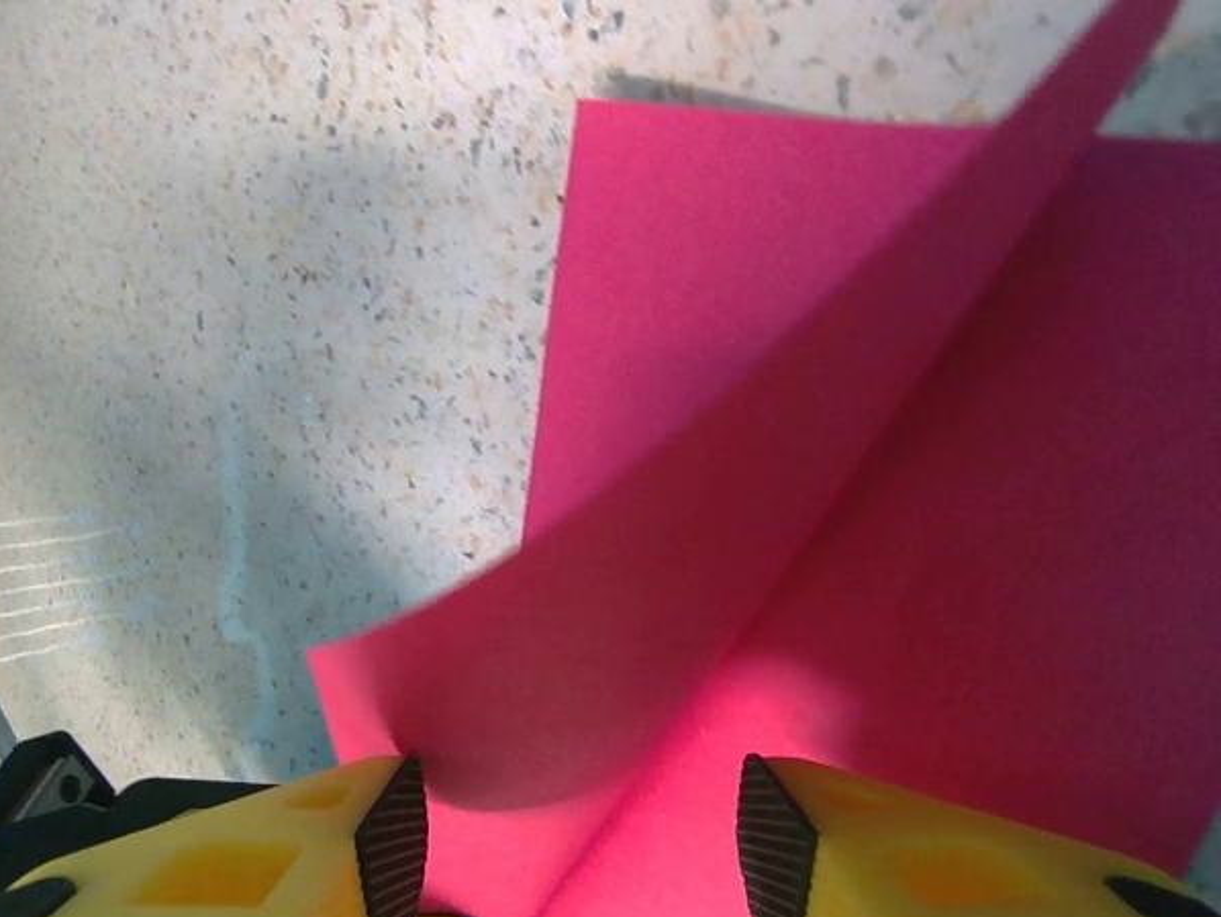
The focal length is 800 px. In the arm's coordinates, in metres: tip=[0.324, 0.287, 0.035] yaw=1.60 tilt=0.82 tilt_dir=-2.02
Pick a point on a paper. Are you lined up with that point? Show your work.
Paper: pixel (760, 295)
Going straight down, the gripper lands at: (710, 729)
Gap right in the image ≈ 0.007 m
Gap up in the image ≈ 0.059 m
Image right, in the arm's axes = (cos(yaw), sin(yaw)) = (cos(1.60), sin(1.60)) = (-0.029, 1.000)
Image up, in the arm's axes = (-sin(yaw), cos(yaw)) = (-1.000, -0.029)
Move = gap right × image right + gap up × image up = 0.007 × (-0.029, 1.000) + 0.059 × (-1.000, -0.029) = (-0.059, 0.005) m
New position = tip + move = (0.324, 0.287) + (-0.059, 0.005) = (0.265, 0.292) m
Distance to move = √((-0.059)² + 0.005²) = 0.059 m
Lined up (within 0.02 m)? 0.059 ≥ 0.02, so no
